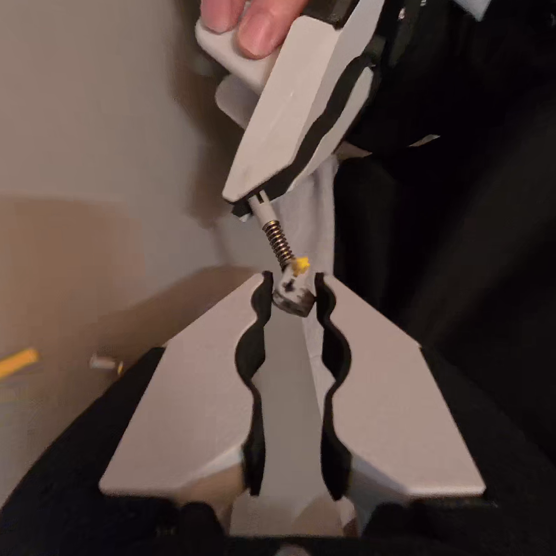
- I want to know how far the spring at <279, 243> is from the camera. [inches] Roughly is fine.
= 6
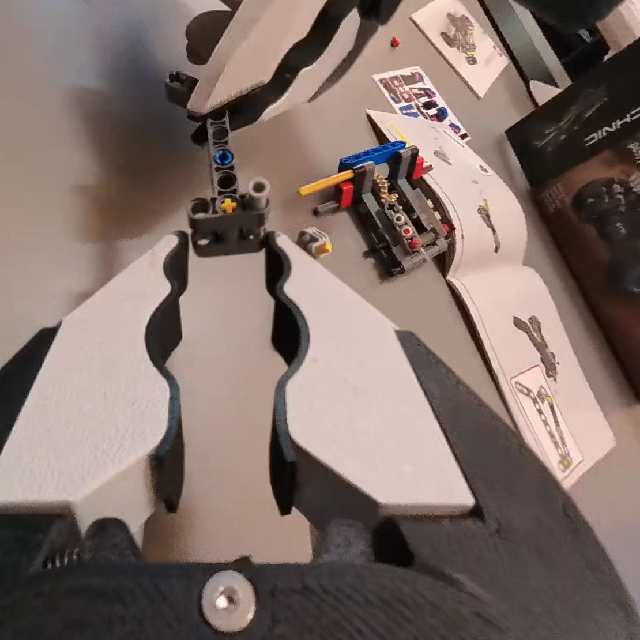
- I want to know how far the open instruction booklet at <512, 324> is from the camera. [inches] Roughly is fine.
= 13
